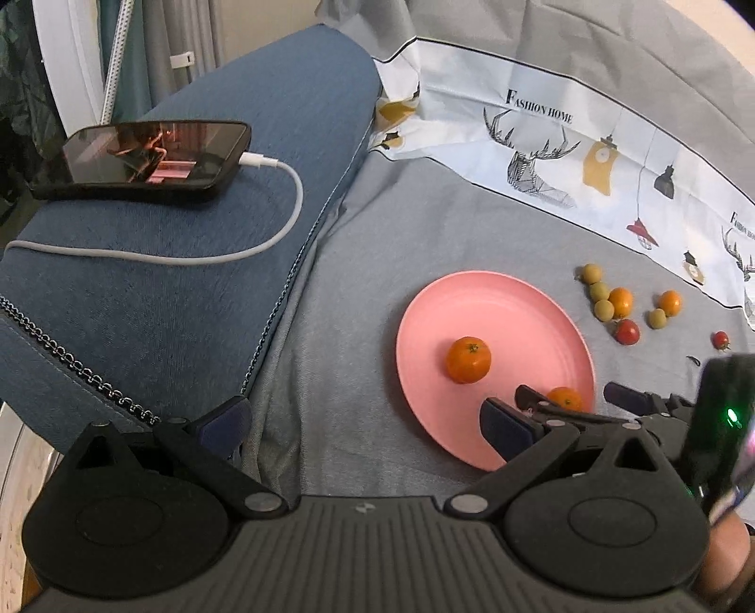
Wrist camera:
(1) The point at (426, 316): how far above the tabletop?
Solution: 0 mm
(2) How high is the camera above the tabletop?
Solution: 266 mm
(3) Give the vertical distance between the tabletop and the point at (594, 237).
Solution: 0 mm
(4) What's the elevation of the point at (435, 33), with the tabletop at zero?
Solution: 165 mm
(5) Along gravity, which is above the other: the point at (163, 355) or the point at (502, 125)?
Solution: The point at (163, 355)
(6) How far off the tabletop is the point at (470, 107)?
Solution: 46 mm
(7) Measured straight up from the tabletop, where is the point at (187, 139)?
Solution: 159 mm
